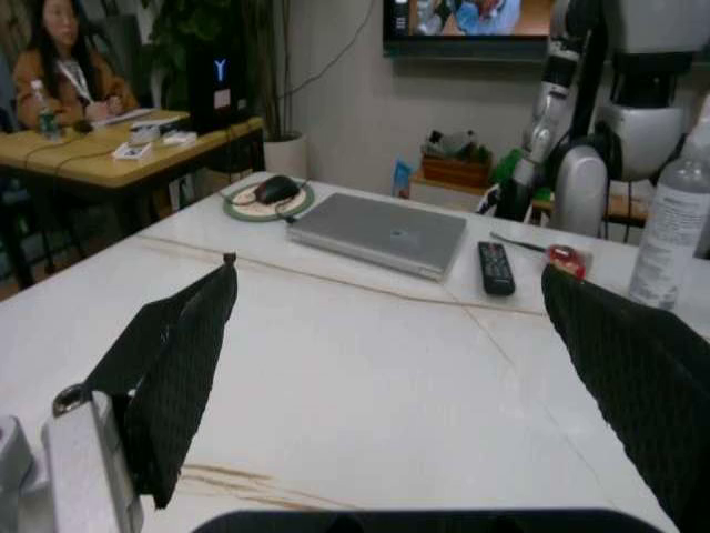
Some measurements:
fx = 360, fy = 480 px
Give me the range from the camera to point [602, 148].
0.75 metres
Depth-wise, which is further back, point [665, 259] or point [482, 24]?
point [482, 24]
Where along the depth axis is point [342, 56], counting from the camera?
2.56 metres
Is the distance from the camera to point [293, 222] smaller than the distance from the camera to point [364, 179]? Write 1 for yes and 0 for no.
1
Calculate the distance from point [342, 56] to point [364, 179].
0.68 metres
